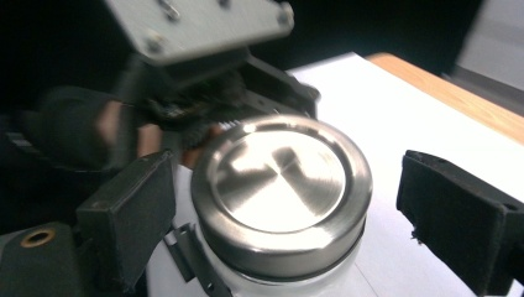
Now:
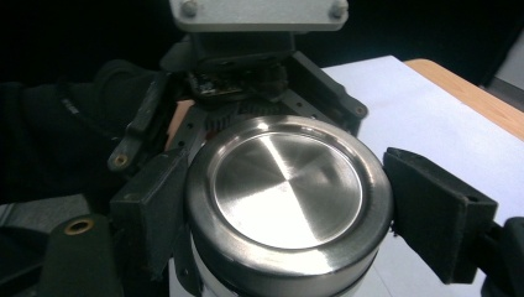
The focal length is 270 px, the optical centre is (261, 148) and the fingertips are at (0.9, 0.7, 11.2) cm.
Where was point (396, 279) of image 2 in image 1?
[373, 269]
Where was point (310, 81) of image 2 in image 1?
[263, 78]
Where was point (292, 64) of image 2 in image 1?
[246, 68]
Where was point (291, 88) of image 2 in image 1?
[248, 89]
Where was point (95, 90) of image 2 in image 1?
[45, 120]
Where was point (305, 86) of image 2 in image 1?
[259, 83]
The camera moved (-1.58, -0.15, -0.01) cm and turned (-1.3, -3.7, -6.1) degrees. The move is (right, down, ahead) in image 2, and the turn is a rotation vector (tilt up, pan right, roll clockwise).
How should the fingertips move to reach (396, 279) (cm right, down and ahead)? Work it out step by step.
Same point in image 1: (373, 269)
Lens distortion: small
Without the rotation = (373, 269) rotated by (1.3, 3.7, 6.1) degrees = (379, 277)
Disparity in x = 379 - 396 = -17 px
Pixels from centre = 379 - 261 = 118 px
Depth = (focal length * move right - pixels from centre * move ahead) / disparity = (270 * (-1.58) - 118 * (-0.01)) / (-17) = (-426.6 - (-1.18)) / (-17) = -425.42 / (-17) = 25.0 cm
Right of the camera ~ 12.6 cm
Down from the camera ~ 12.3 cm
Offset = (right, down, depth) - fingertips = (12.6, 12.3, 25.0) - (0.9, 0.7, 11.2) = (11.7, 11.6, 13.8) cm
Would the fingertips close on that exact spot? no
